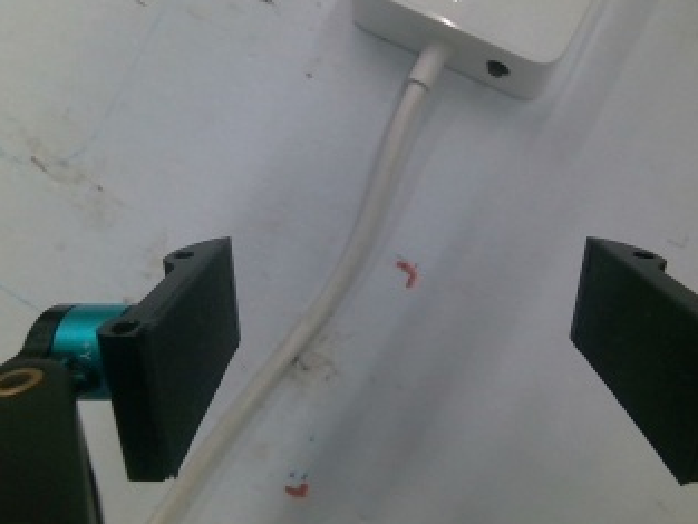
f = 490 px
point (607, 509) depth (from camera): 6.7 inches.
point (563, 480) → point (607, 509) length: 0.7 inches.
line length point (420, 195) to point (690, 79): 4.5 inches.
